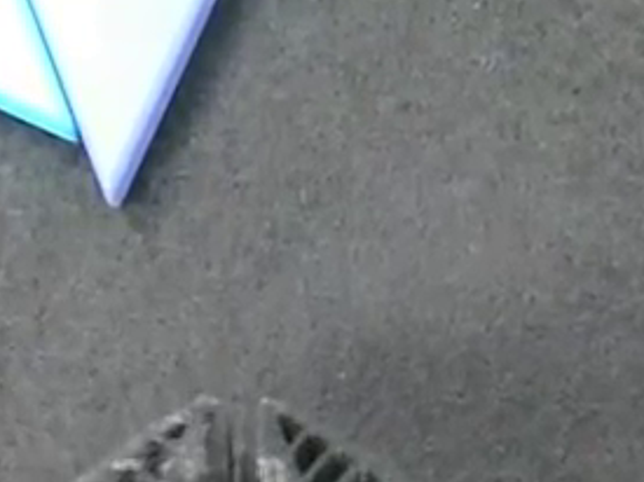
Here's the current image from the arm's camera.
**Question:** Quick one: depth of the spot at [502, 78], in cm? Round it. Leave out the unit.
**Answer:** 16

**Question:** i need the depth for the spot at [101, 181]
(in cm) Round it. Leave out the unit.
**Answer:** 14

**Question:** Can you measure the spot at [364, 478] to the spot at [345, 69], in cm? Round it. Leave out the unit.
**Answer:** 7

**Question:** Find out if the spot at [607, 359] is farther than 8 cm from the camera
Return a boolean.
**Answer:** True

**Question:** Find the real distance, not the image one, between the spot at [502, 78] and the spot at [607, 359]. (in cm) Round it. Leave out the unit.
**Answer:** 4

